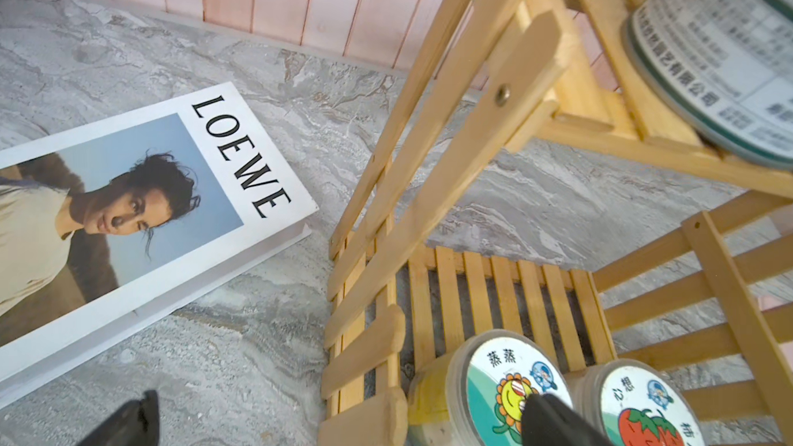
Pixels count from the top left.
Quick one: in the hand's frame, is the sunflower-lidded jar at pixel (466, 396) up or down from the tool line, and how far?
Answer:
The up/down offset of the sunflower-lidded jar at pixel (466, 396) from the tool axis, in the gripper's own frame, is 11.9 cm down.
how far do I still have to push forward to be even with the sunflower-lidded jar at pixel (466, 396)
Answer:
Depth-wise, along the approach, the sunflower-lidded jar at pixel (466, 396) lies in front of the fingers by 9.1 cm.
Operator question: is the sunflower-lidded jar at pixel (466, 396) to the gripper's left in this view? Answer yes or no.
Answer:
No
